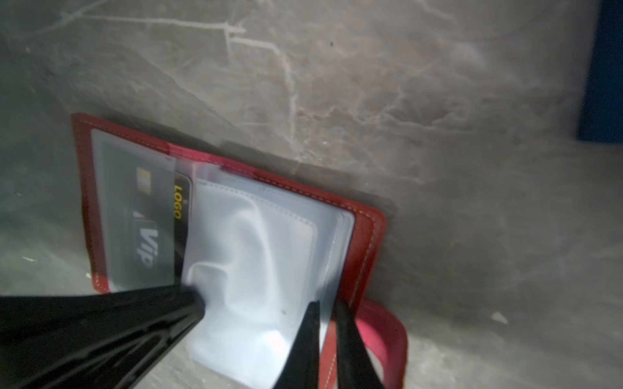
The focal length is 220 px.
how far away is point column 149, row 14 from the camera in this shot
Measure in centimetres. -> About 9.3 centimetres.
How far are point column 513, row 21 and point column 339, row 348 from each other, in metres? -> That's roughly 0.109 metres.
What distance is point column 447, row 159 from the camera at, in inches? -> Looks like 3.1 inches.
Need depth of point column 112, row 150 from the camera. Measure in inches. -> The depth is 4.2 inches.
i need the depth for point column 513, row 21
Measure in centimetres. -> Its depth is about 6.4 centimetres.
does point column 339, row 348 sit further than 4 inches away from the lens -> No.
